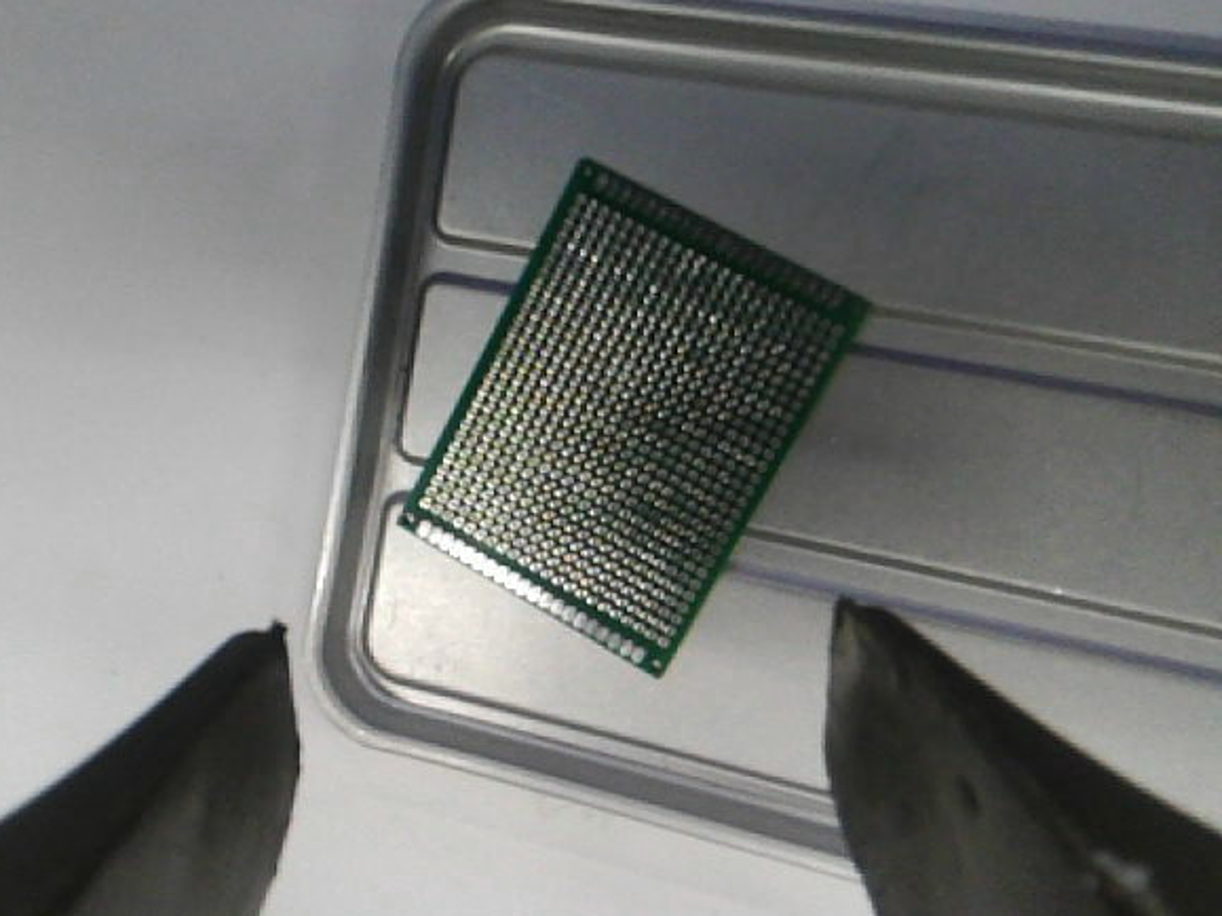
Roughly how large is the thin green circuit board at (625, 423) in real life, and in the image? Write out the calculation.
Actual size ≈ 8.1 cm
Edge pixels: (533, 603), (726, 230)
Size in the image = √((726 − 533)² + (603 − 230)²) = 420 px
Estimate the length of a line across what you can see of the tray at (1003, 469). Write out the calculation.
Actual size ≈ 15.2 cm
Edge pixels: (755, 844), (839, 15)
Size in the image = √((839 − 755)² + (844 − 15)²) = 833 px
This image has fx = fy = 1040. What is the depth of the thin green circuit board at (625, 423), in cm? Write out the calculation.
Distance = focal length × actual size / size in the image = 1040 × 8.1 / 420 = 20.1 cm
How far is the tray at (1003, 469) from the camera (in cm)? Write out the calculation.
Distance = focal length × actual size / size in the image = 1040 × 15.2 / 833 = 19.0 cm
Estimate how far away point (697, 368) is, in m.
0.195
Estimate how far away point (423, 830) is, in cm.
21.3
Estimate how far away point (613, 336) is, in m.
0.198
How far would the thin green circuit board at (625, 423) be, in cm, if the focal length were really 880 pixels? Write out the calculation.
Distance = focal length × actual size / size in the image = 880 × 8.1 / 420 = 17.0 cm
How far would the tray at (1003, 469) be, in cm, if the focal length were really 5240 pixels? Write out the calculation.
Distance = focal length × actual size / size in the image = 5240 × 15.2 / 833 = 95.6 cm
